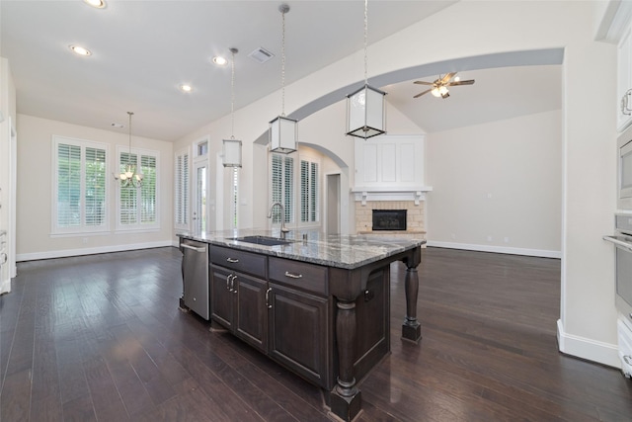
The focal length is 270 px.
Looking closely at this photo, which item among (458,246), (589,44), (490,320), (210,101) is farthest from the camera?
(458,246)

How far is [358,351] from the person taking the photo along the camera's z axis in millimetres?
1744

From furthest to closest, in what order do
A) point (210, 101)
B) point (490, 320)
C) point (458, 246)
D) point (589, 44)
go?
point (458, 246)
point (210, 101)
point (490, 320)
point (589, 44)

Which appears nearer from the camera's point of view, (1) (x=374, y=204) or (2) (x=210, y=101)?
(2) (x=210, y=101)

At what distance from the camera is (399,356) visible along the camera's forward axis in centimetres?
209

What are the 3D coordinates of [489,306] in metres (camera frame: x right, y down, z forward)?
(1.99, 1.10, 3.07)

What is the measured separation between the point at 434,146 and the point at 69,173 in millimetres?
9192

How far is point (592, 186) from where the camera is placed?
1986mm

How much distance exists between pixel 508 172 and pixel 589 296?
538 centimetres

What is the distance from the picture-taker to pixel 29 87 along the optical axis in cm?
434

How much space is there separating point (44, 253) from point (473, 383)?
26.7ft

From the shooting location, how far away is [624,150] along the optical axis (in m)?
1.73

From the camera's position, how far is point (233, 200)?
18.3 ft

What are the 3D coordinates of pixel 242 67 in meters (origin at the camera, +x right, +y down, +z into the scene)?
(-1.03, -2.01, 3.77)

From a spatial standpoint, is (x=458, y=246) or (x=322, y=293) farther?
(x=458, y=246)

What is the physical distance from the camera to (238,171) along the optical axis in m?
5.36

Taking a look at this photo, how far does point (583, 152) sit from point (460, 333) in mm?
1754

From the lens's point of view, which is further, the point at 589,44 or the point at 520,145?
the point at 520,145

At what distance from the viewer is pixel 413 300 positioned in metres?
2.30

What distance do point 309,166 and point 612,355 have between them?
7602 millimetres

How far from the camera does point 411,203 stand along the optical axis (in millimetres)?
7625

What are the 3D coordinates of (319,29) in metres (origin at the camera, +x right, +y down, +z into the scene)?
(0.04, -1.98, 2.91)

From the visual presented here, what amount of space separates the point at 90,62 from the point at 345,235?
4.12m
